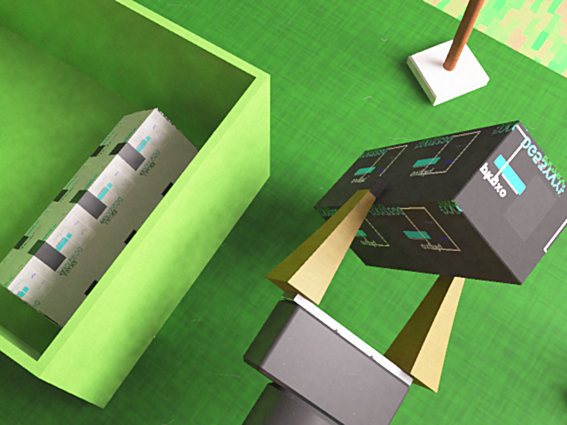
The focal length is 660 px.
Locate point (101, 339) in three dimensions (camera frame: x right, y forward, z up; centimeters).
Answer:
(-12.8, 46.3, -9.0)

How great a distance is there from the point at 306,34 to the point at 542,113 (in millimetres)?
256

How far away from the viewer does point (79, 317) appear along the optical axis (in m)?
0.414

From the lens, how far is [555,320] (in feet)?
1.947

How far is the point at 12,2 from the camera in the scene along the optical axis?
631 mm

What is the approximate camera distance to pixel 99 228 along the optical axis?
52.7 centimetres

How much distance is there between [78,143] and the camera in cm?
65.0

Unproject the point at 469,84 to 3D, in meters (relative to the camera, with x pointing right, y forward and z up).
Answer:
(0.188, 0.671, 0.129)

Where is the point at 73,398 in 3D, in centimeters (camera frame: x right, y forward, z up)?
(-17.8, 55.9, -15.9)

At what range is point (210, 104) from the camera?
57.0 centimetres

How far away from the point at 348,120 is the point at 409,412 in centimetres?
28.5

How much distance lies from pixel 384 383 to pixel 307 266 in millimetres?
101

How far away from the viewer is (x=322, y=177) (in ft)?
2.112

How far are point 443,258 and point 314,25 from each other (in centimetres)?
35.5

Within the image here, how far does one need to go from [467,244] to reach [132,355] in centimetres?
29.3

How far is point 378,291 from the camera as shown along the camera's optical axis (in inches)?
23.64

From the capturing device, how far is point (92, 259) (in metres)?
0.524
